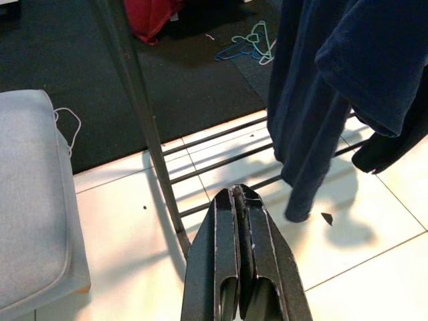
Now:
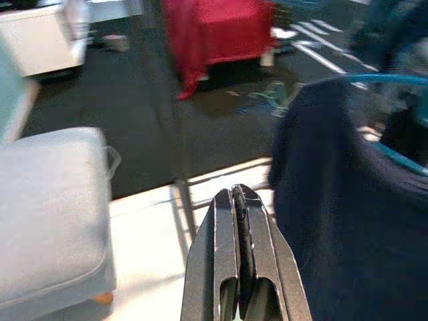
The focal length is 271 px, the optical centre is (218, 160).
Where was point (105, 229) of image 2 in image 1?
[67, 224]
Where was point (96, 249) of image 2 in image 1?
[55, 256]
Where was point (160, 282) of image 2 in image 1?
[141, 264]
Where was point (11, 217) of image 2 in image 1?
out of view
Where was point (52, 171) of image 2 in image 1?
out of view
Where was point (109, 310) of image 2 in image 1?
[88, 298]
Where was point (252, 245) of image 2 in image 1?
on the gripper
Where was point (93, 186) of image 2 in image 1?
[43, 172]
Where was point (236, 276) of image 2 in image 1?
on the gripper
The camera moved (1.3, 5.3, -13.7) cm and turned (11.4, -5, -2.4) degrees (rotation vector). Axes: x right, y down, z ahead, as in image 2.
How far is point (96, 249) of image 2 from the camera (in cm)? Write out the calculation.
Match in image 1: (55, 256)
Lens distortion: small
With the camera's turn undone = (55, 256) rotated by (-11.4, 5, 2.4) degrees = (68, 308)
Disparity in y = 308 - 249 = 59 px
Pixels from centre = 308 - 160 = 148 px
Depth = (focal length * move down - pixels from centre * move ahead) / disparity = (271 * 5.3 - 148 * (-13.7)) / 59 = (1436.3 - (-2027.6)) / 59 = 3463.9 / 59 = 58.7 cm
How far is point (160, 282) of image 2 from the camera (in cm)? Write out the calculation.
Match in image 1: (141, 264)
Lens distortion: small
With the camera's turn undone = (141, 264) rotated by (-11.4, 5, 2.4) degrees = (154, 325)
Disparity in y = 325 - 282 = 43 px
Pixels from centre = 325 - 160 = 165 px
Depth = (focal length * move down - pixels from centre * move ahead) / disparity = (271 * 5.3 - 165 * (-13.7)) / 43 = (1436.3 - (-2260.5)) / 43 = 3696.8 / 43 = 86.0 cm
